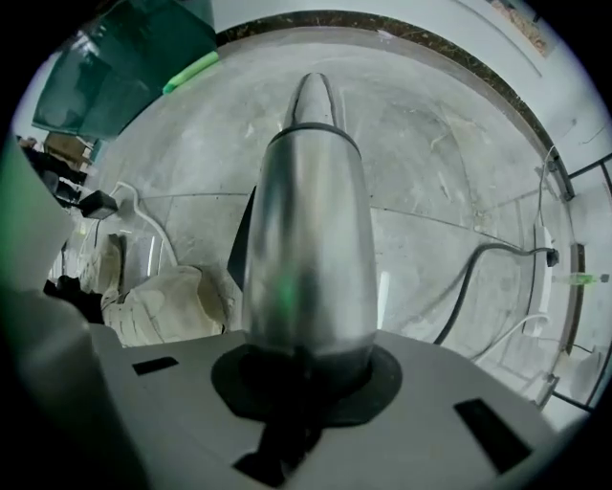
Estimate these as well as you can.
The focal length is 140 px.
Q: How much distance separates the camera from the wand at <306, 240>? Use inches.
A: Roughly 2.4 in.
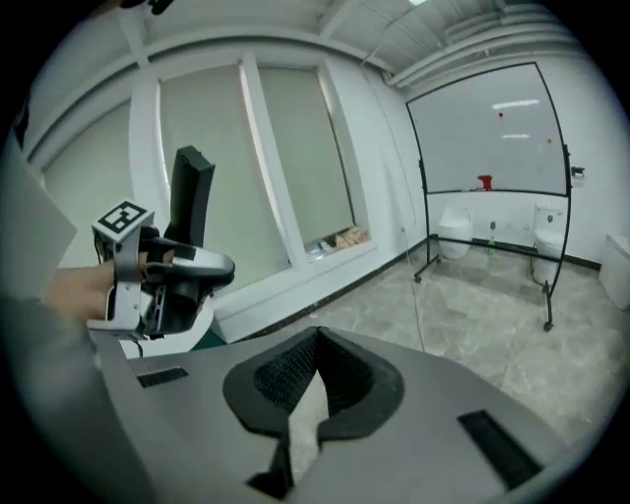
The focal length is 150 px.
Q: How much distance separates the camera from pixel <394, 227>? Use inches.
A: Roughly 70.0 in.
